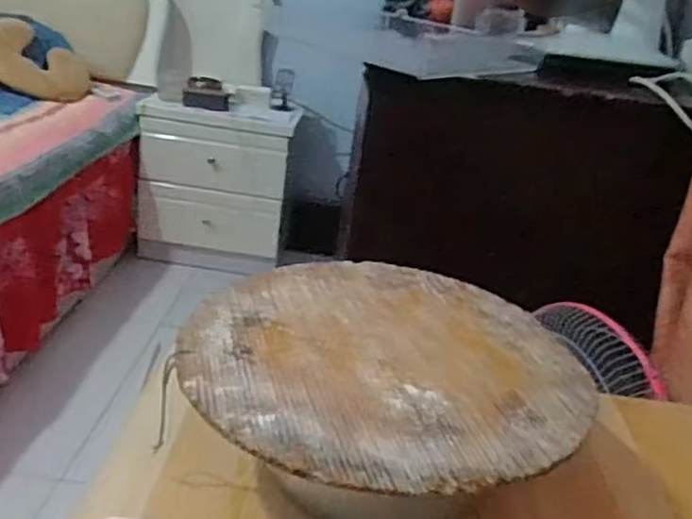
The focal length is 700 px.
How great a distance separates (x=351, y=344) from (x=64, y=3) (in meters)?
2.315

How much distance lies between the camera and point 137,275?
7.154 feet

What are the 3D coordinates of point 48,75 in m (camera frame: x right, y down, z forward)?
(-0.851, -0.525, 1.996)

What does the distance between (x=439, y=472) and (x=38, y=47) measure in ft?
6.222

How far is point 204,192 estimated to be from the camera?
209.2 centimetres

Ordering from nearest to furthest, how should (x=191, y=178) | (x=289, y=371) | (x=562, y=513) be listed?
(x=289, y=371) → (x=562, y=513) → (x=191, y=178)

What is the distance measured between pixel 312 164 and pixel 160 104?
599 millimetres

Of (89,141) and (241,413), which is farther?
(89,141)

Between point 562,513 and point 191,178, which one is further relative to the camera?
point 191,178

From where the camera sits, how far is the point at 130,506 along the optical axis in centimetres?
59.9

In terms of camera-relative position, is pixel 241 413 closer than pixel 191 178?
Yes

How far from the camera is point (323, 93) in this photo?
2340 mm

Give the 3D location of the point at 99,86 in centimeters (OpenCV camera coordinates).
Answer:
(-72.1, -50.7, 204.3)

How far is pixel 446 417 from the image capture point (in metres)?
0.544

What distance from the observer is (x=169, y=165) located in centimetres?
205.4

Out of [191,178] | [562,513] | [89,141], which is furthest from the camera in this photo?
[191,178]

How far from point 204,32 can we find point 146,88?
0.326m

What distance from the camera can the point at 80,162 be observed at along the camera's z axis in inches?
67.31

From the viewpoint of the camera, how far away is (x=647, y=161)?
1085 mm

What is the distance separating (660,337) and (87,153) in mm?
1371

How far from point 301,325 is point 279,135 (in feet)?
4.589

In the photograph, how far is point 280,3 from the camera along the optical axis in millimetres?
2260

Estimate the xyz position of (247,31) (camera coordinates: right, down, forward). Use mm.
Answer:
(-322, -748, 2288)
